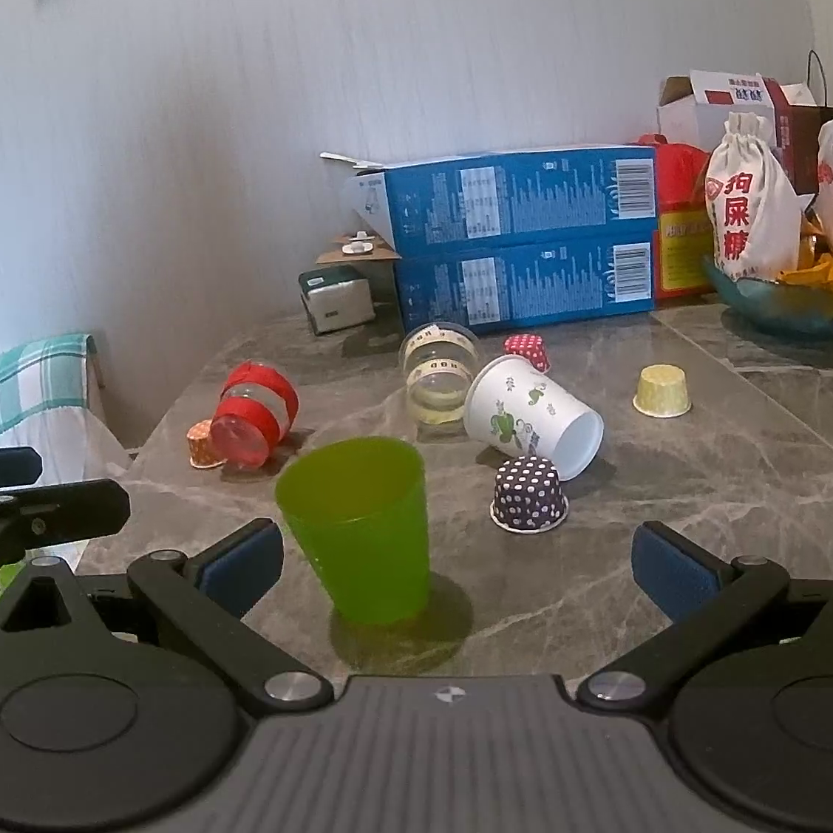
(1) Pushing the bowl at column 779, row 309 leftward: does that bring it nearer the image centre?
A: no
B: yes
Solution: B
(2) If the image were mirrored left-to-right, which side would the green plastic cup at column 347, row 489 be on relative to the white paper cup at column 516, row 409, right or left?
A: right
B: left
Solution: A
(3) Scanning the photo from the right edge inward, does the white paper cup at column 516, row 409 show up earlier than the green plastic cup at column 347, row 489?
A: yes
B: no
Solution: A
